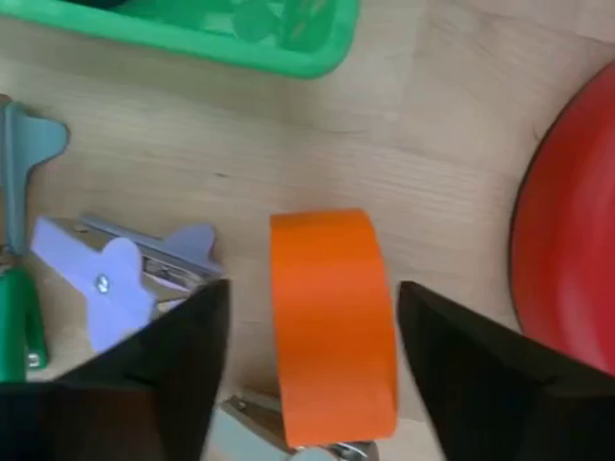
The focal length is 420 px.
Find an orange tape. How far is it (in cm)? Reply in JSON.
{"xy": [328, 275], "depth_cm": 8.9}
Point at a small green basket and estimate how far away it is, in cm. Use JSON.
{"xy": [272, 32], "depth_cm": 13.1}
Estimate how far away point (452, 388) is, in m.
0.079
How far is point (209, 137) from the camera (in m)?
0.137
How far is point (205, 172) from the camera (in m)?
0.139
